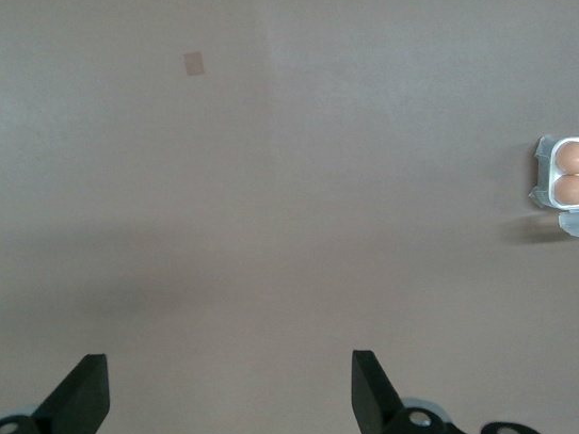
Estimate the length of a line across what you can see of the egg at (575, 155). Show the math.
Actual size ≈ 4.3 cm
Endpoints: (575, 141), (575, 173)
Size in the image = 173 - 141 = 32 px
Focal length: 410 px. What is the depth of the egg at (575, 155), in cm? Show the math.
Depth = focal length * actual size / size in the image = 410 * 4.3 / 32 = 55.1 cm
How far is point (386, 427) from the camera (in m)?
0.108
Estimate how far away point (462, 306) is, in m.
0.617
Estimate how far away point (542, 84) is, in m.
0.571
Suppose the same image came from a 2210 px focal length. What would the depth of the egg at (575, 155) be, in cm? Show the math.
Depth = focal length * actual size / size in the image = 2210 * 4.3 / 32 = 297.0 cm
